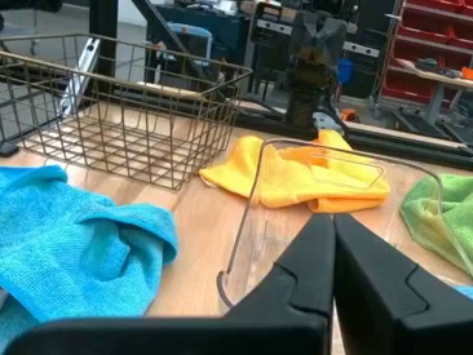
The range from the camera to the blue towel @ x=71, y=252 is 29 centimeters.
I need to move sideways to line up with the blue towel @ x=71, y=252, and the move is 17 centimeters left.
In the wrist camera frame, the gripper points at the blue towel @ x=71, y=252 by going down.
